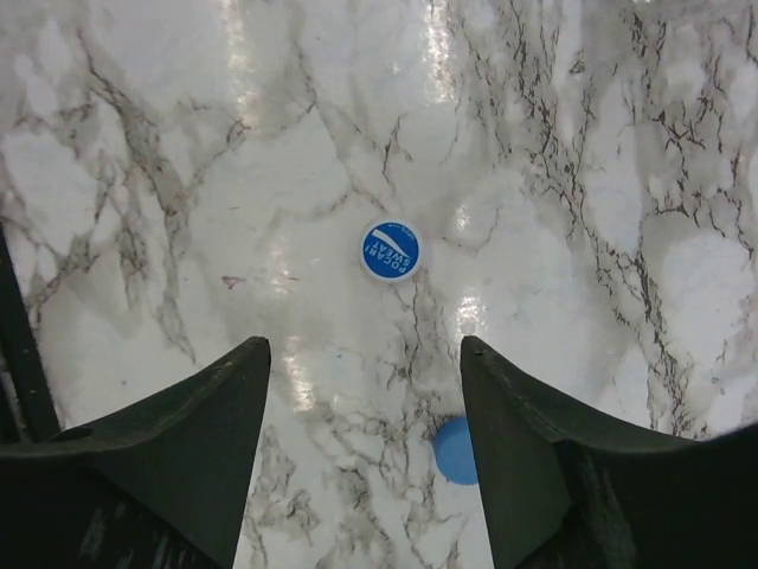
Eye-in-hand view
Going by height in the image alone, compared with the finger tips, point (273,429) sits lower.
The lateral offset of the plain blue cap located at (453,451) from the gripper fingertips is 4 centimeters right.
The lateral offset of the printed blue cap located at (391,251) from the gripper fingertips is 1 centimeter right.
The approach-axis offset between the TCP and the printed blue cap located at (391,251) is 6 centimeters.
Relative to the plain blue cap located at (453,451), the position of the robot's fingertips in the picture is higher.
